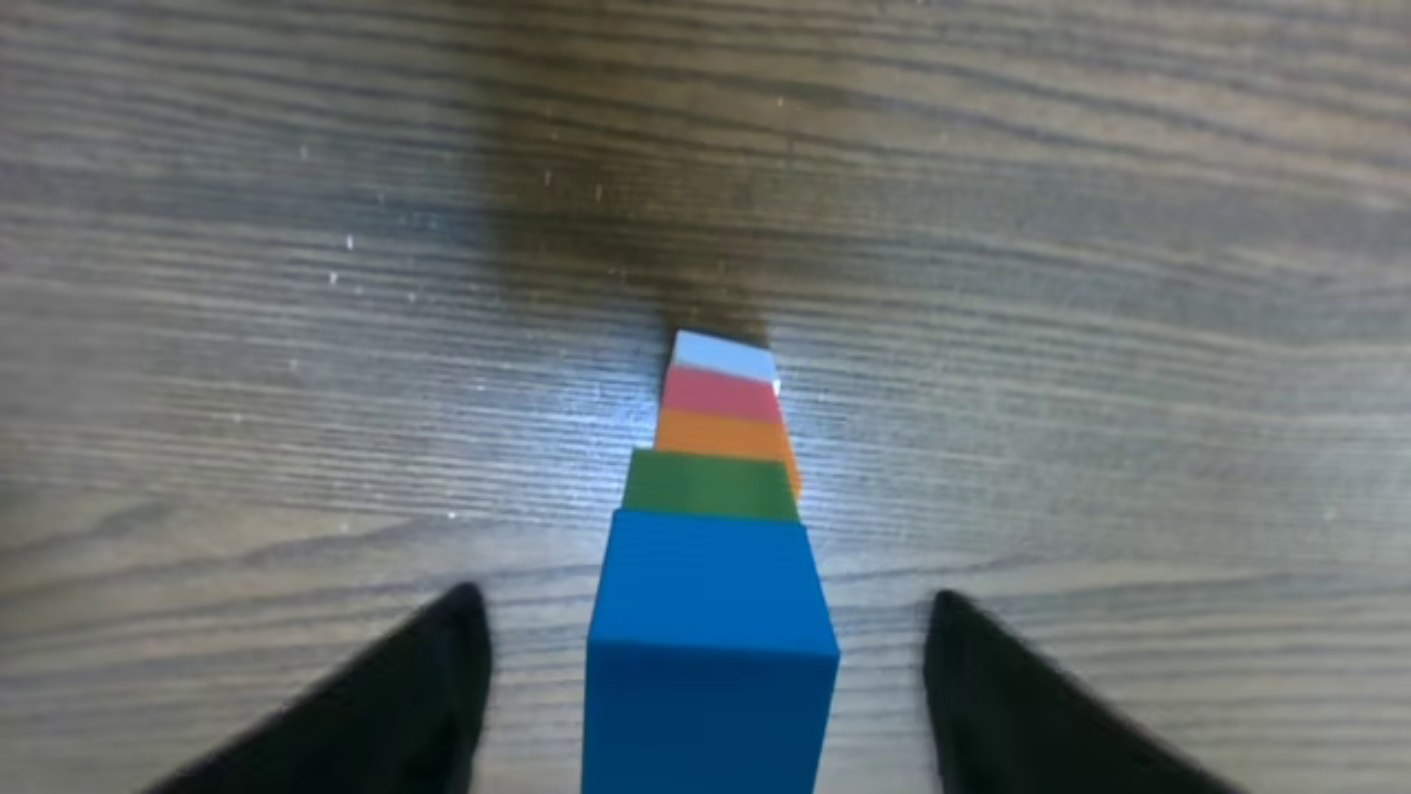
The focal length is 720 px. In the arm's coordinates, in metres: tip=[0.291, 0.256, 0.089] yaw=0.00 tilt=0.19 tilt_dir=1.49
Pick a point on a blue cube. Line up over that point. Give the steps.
Blue cube: at (711, 671)
Spot straight below the gripper: (703, 400)
Offset right in the image ≈ 0.000 m
Offset up in the image ≈ 0.012 m (measured in the arm's xy plane; from this camera angle, the point appears below the landing spot)
Image right, in the arm's axes = (cos(yaw), sin(yaw)) = (cos(0.00), sin(0.00)) = (1.000, 0.000)
Image up, in the arm's axes = (-sin(yaw), cos(yaw)) = (0.000, 1.000)
Move = offset right × image right + offset up × image up = 0.000 × (1.000, 0.000) + 0.012 × (0.000, 1.000) = (0.000, 0.012) m
Goal = tip + move = (0.291, 0.256) + (0.000, 0.012) = (0.291, 0.268) m
Length of the move = √(0.000² + 0.012²) = 0.012 m
Lined up before moving (within 0.02 m)? 0.012 < 0.02, so yes
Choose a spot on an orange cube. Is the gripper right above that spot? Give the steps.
Orange cube: at (726, 433)
Spot straight below the gripper: (703, 400)
Offset right in the image ≈ 0.004 m
Offset up in the image ≈ 0.014 m (measured in the arm's xy plane; from this camera angle, the point appears below the landing spot)
Image right, in the arm's axes = (cos(yaw), sin(yaw)) = (cos(0.00), sin(0.00)) = (1.000, 0.000)
Image up, in the arm's axes = (-sin(yaw), cos(yaw)) = (0.000, 1.000)
Move = offset right × image right + offset up × image up = 0.004 × (1.000, 0.000) + 0.014 × (0.000, 1.000) = (0.004, 0.014) m
Goal = tip + move = (0.291, 0.256) + (0.004, 0.014) = (0.295, 0.270) m
Length of the move = √(0.004² + 0.014²) = 0.015 m
Lined up (within 0.02 m)? 0.015 < 0.02, so yes
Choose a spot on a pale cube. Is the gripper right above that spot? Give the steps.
Pale cube: at (726, 356)
Spot straight below the gripper: (703, 400)
Offset right in the image ≈ 0.005 m
Offset up in the image ≈ 0.017 m
Image right, in the arm's axes = (cos(yaw), sin(yaw)) = (cos(0.00), sin(0.00)) = (1.000, 0.000)
Image up, in the arm's axes = (-sin(yaw), cos(yaw)) = (0.000, 1.000)
Move = offset right × image right + offset up × image up = 0.005 × (1.000, 0.000) + 0.017 × (0.000, 1.000) = (0.005, 0.017) m
Goal = tip + move = (0.291, 0.256) + (0.005, 0.017) = (0.296, 0.273) m
Length of the move = √(0.005² + 0.017²) = 0.018 m
Lined up (within 0.02 m)? 0.018 < 0.02, so yes
